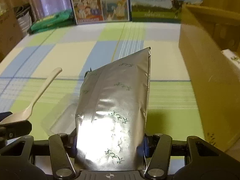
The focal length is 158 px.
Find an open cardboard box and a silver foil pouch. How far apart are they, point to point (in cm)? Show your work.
Open cardboard box: pixel (215, 74), depth ≈ 18.8 cm
Silver foil pouch: pixel (116, 113), depth ≈ 11.2 cm
Gap across the image ≈ 15.1 cm
Depth gap = 18.8 - 11.2 = 7.6 cm
Total distance = √(gap across the image² + depth gap²) = √(15.1² + 7.6²) = 16.9 cm
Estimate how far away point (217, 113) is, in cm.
18.2
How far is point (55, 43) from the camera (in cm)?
51.0
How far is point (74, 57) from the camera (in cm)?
43.5
